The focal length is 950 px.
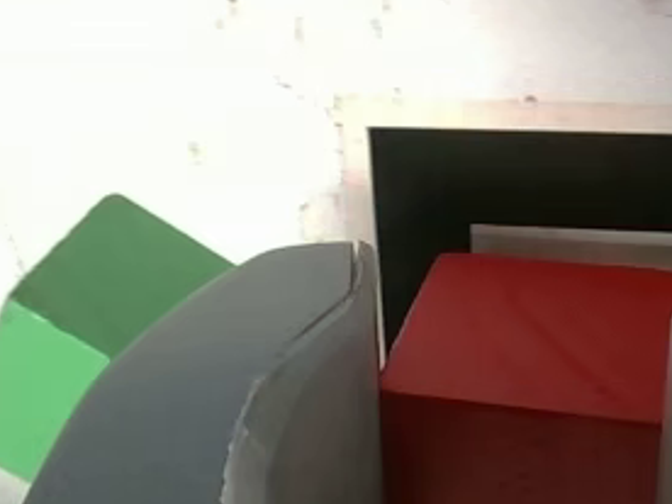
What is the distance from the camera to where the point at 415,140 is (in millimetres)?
169

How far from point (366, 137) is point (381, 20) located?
0.02 m

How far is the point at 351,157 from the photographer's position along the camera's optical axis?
0.17 m

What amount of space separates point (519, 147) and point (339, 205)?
0.04 m

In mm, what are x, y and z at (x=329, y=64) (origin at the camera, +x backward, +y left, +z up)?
(-166, 1, 32)

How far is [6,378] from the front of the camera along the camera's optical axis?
16.6 cm

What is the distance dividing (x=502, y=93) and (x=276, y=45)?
39 millimetres

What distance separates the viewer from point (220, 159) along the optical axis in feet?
0.59

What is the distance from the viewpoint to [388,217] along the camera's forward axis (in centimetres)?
17.9

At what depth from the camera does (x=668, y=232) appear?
0.17 m

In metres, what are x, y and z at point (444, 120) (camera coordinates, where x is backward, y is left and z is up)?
(-0.166, -0.019, 0.022)

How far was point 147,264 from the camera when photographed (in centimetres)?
17.9

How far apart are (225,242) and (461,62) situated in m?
0.06

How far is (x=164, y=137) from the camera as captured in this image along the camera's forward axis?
0.596 ft

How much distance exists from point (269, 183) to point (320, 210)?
1.1 cm

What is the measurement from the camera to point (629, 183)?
164mm

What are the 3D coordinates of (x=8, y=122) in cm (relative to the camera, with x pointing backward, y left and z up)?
(-18.9, 6.3, 2.4)
